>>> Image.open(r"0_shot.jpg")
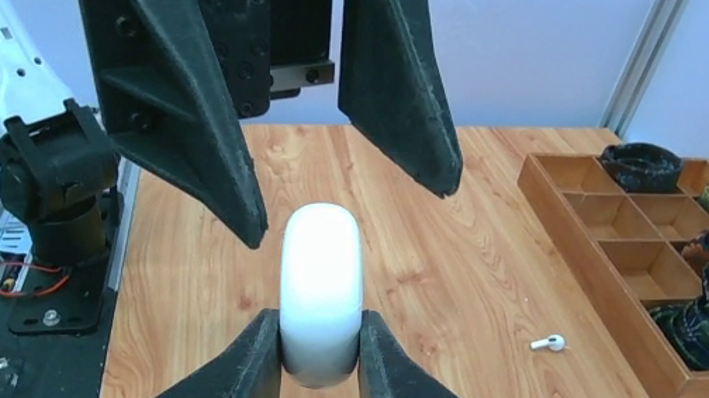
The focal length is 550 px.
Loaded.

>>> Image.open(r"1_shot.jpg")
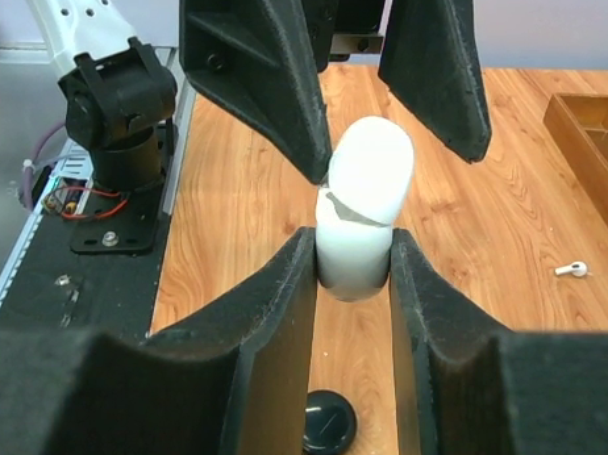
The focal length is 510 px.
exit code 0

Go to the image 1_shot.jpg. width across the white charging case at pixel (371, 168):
2 centimetres
